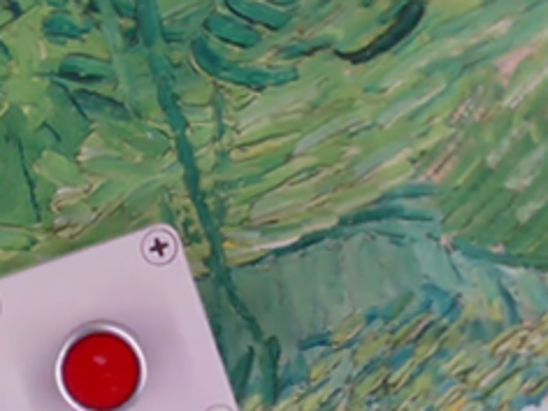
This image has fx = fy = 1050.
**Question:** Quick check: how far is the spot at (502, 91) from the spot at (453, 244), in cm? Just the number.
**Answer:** 6.4

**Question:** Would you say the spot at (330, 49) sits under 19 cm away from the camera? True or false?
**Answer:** False

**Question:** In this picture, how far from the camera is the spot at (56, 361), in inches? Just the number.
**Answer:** 12.8

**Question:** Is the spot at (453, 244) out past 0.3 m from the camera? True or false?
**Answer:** True

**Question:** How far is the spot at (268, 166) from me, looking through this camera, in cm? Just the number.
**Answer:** 41.9

